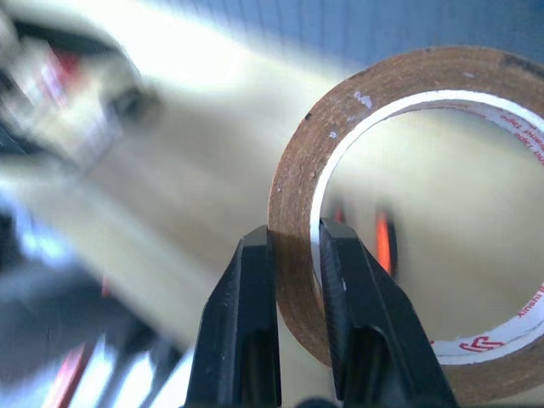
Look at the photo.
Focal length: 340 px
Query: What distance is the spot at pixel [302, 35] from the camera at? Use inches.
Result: 12.7 in
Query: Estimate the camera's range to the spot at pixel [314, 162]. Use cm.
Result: 10.1 cm
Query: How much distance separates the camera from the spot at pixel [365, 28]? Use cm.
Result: 27.2 cm
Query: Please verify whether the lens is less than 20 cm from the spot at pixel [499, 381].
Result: yes
